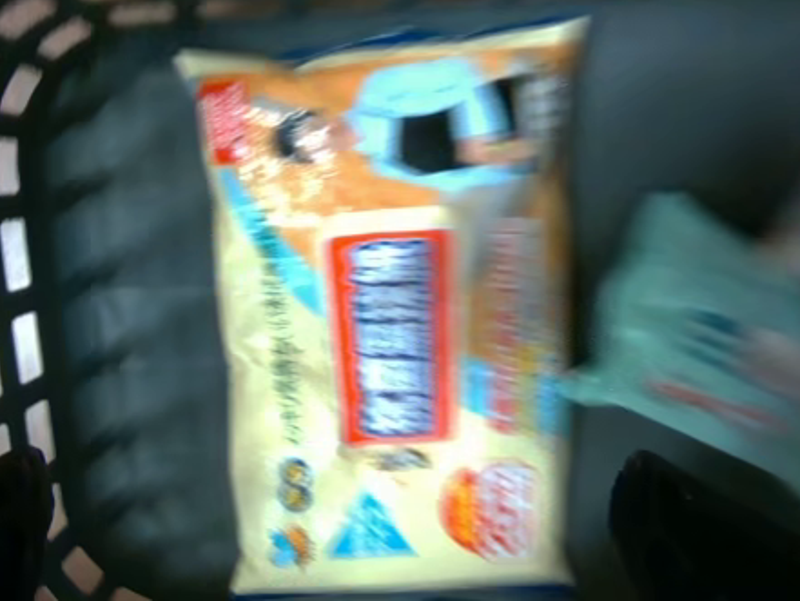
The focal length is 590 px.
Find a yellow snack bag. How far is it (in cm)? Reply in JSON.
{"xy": [385, 173], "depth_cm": 19.6}
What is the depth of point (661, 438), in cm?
22.9
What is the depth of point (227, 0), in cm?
19.3
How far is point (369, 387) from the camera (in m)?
0.212
